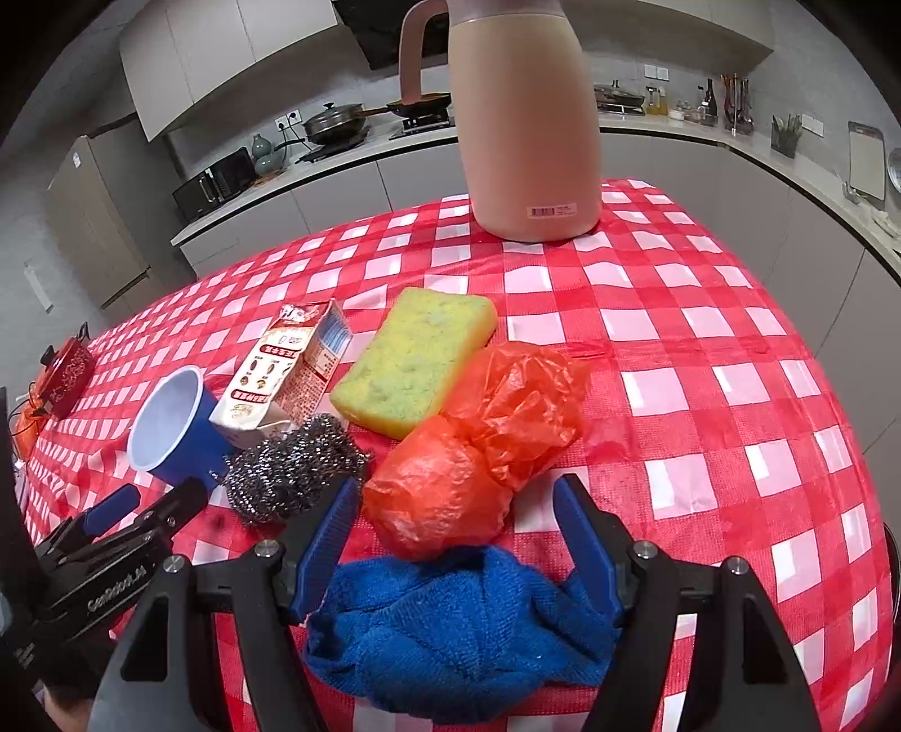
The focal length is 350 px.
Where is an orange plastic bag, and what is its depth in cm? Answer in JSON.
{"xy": [479, 451], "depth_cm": 10.8}
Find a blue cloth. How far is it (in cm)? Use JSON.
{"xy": [462, 625], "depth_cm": 8.8}
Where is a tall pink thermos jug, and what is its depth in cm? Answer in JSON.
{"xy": [527, 119], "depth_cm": 19.3}
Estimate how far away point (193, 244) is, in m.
1.413
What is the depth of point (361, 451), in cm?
16.0
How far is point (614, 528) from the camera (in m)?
0.083
